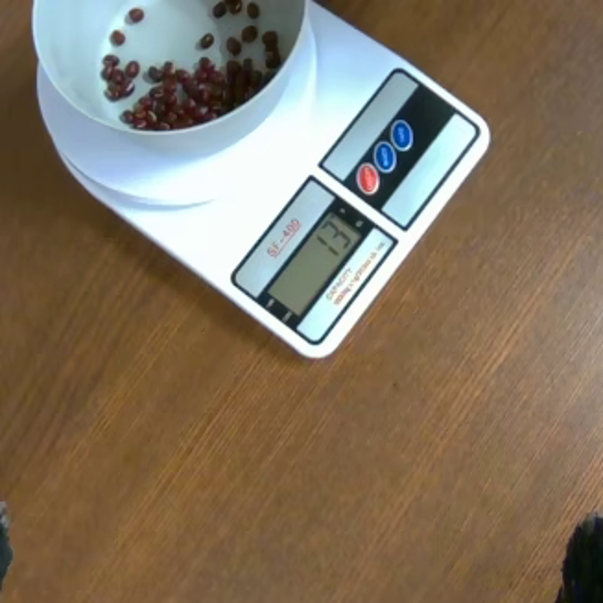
Operator question: is the blue MODE button @ (402, 131) to the gripper's left in this view? No.
How far must the end effector move forward until its tips are level with the blue MODE button @ (402, 131)? I'd say 250 millimeters.
How far ahead along the tool axis is the white digital scale @ (292, 214) from the TCP? About 226 millimeters along the axis.
In the wrist image, what vertical offset does the blue MODE button @ (402, 131) have from the end effector's pointing axis? About 30 millimeters up.
